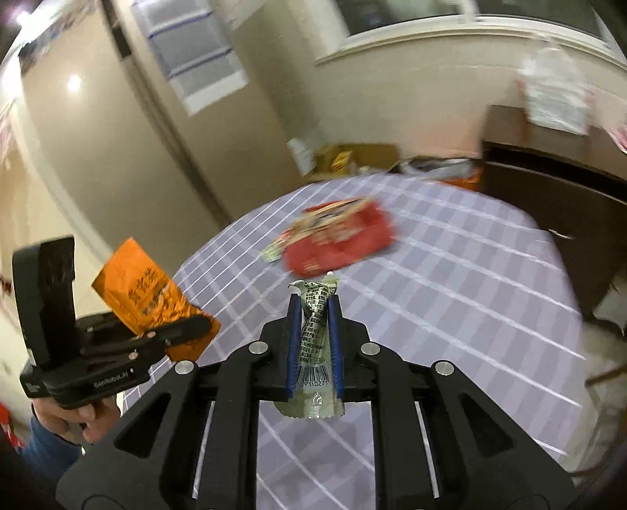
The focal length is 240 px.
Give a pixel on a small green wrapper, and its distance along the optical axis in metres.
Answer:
(273, 253), 0.326 metres

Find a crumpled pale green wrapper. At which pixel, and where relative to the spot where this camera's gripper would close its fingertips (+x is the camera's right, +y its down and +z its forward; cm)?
(315,341), offset (-0.1, 1.1, -2.1)

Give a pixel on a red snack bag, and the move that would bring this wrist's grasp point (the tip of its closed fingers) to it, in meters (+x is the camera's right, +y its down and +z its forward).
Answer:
(341, 239), offset (0.028, -0.039, 0.137)

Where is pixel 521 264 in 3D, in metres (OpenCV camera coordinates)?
(0.203, 0.022, 0.173)

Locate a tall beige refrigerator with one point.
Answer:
(117, 130)

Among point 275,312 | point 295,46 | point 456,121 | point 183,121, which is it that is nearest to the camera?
point 275,312

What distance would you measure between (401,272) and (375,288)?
31 mm

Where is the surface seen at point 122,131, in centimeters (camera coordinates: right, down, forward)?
(-66.4, -38.3, 57.2)

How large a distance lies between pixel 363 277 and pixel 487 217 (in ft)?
0.54

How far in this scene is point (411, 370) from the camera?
73mm

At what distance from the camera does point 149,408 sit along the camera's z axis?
4.5 cm

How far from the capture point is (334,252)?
0.27 meters

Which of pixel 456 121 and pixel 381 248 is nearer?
pixel 381 248

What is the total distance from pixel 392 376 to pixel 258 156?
106.5cm

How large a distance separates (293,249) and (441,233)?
168 millimetres

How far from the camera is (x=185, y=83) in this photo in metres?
0.68

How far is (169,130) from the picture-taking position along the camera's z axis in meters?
0.71

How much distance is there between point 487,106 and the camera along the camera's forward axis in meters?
0.66

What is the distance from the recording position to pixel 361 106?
1105mm

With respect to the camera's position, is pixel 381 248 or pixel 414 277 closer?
pixel 414 277

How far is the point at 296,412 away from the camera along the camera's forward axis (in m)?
0.09
